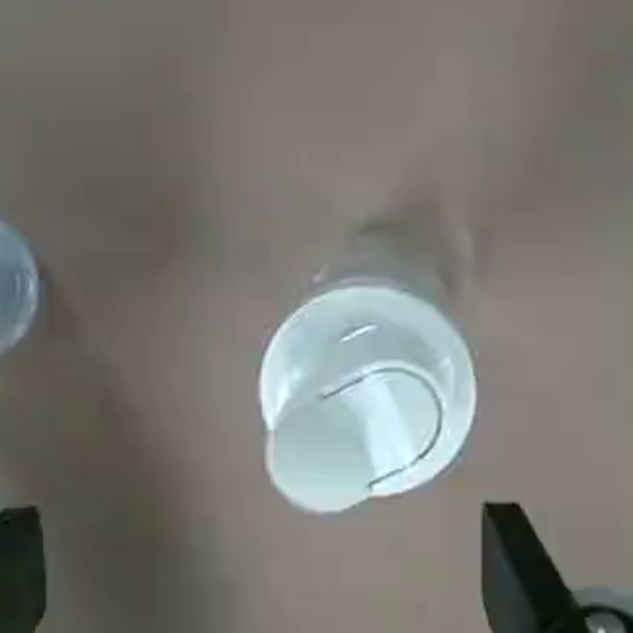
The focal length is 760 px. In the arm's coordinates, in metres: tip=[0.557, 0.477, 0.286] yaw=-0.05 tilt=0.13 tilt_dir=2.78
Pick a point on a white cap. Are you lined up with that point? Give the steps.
White cap: at (368, 370)
Going straight down, the gripper lands at: (285, 475)
Error right in the picture ≈ 0.019 m
Error up in the picture ≈ 0.024 m
Picture right, in the arm's axes = (cos(yaw), sin(yaw)) = (cos(-0.05), sin(-0.05)) = (0.999, -0.050)
Picture up, in the arm's axes = (-sin(yaw), cos(yaw)) = (0.050, 0.999)
Move = error right × picture right + error up × picture up = 0.019 × (0.999, -0.050) + 0.024 × (0.050, 0.999) = (0.020, 0.023) m
Target = tip + move = (0.557, 0.477) + (0.020, 0.023) = (0.577, 0.500) m
Length of the move = √(0.020² + 0.023²) = 0.030 m
Lined up (within 0.02 m)? 0.030 ≥ 0.02, so no
